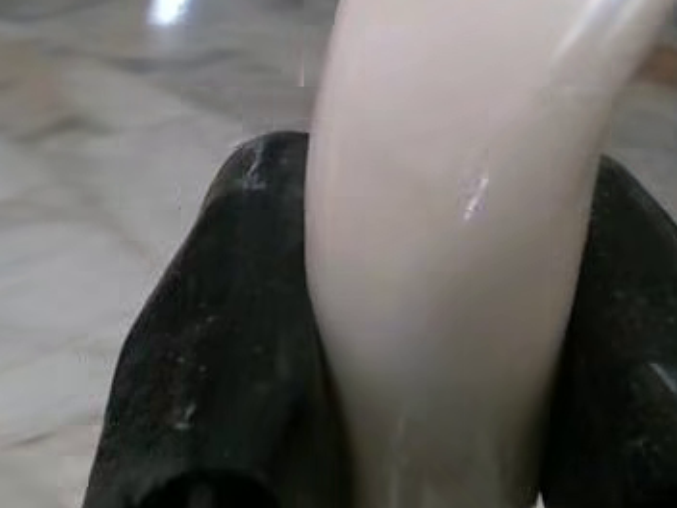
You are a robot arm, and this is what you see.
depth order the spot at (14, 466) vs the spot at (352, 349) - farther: spot at (14, 466)
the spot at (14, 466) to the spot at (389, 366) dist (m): 0.956
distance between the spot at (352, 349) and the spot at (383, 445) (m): 0.009
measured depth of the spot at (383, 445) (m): 0.064
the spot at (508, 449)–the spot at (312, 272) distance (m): 0.022
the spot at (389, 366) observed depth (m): 0.060
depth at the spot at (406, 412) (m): 0.062
